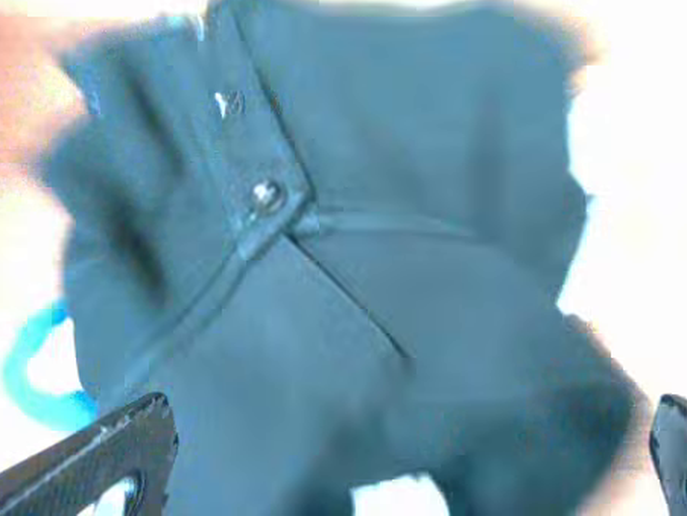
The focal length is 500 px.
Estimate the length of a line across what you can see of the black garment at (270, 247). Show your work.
Actual size ~ 18.4 cm
Endpoints: (67, 247), (578, 247)
Size in pixels = 578 - 67 = 511 px
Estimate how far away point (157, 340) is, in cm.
15.6
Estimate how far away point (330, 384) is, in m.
0.153
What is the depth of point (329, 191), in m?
0.167
